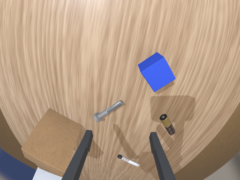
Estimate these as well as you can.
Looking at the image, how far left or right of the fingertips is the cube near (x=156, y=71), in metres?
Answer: 0.037 m right.
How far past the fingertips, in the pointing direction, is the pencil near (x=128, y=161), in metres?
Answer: 0.053 m.
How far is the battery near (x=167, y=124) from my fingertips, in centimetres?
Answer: 9.5 cm.
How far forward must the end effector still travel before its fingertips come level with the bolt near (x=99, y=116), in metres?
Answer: 0.050 m.
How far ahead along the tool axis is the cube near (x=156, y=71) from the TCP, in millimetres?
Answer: 31 mm.
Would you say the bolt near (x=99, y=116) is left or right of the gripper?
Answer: Left.
